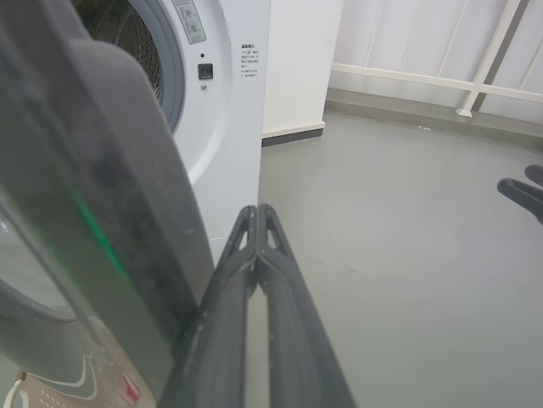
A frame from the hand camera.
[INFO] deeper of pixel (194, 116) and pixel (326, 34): Pixel (326, 34).
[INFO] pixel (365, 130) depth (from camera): 1.50 m.
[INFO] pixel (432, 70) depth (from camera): 1.70 m.
